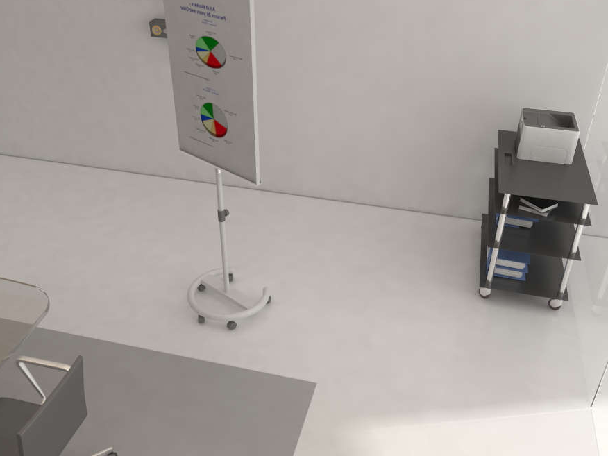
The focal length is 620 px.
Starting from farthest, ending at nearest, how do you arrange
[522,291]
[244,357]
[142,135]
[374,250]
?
[142,135], [374,250], [522,291], [244,357]

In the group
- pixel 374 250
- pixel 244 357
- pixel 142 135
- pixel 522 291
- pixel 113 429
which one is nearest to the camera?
pixel 113 429

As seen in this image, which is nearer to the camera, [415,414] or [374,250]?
[415,414]

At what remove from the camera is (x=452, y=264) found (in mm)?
4545

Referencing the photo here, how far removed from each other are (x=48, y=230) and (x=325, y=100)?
2420 mm

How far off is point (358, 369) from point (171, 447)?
1.15m

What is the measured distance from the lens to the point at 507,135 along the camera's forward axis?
4.43 meters

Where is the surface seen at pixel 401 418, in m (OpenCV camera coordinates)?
(0.53, 1.03, 3.34)

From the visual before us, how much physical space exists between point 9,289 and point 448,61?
128 inches

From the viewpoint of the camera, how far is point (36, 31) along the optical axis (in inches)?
206

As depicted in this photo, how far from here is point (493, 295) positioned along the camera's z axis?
4.24 m

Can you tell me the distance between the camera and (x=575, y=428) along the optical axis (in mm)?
3288

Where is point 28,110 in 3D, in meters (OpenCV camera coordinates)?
(-2.53, -1.08, 5.67)

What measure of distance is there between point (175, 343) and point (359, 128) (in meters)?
2.25

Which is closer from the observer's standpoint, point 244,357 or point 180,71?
point 180,71

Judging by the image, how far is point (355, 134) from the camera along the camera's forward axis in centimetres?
497

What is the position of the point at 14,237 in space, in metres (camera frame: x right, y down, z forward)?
(-2.25, 0.07, 4.81)

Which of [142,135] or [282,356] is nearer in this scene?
[282,356]

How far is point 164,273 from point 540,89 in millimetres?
3004

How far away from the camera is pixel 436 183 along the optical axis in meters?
5.00

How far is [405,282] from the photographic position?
14.3 feet

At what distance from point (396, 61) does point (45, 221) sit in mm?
3056

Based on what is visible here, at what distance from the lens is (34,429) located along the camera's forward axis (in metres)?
2.34
